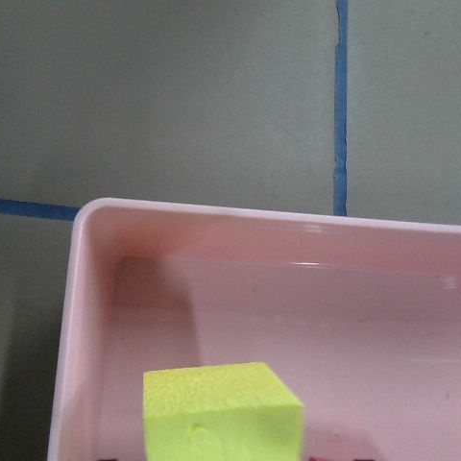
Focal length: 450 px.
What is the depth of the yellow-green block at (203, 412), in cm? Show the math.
True size ~ 5.9 cm
Opposite edges: (143, 412), (303, 412)
Size in the image = 303 - 143 = 160 px
Depth = focal length * true size / size in the image = 450 * 5.9 / 160 = 16.6 cm
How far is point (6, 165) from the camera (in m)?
0.306
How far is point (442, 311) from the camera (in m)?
0.321
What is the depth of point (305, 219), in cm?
21.8
